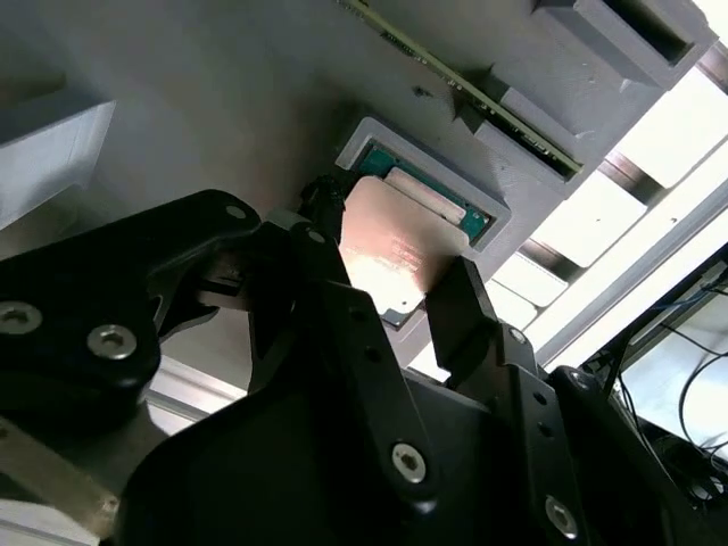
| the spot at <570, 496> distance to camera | 7.3 centimetres |
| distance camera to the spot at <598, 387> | 11.5 centimetres |
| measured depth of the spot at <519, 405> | 9.0 centimetres |
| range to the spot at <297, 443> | 6.8 centimetres |
